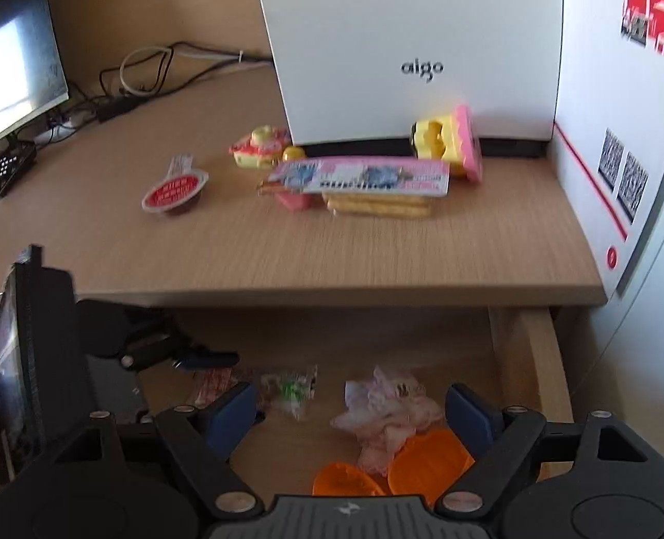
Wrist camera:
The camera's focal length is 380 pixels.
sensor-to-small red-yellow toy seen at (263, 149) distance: 30.8 cm.
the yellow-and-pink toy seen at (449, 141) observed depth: 24.6 cm.
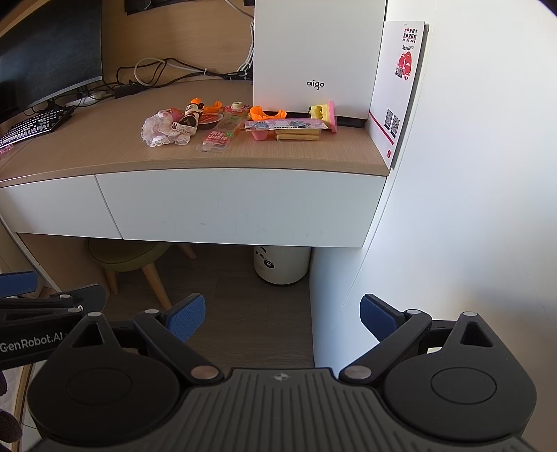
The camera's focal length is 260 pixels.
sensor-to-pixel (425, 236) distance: 26.9 cm.
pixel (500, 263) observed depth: 14.6 cm.
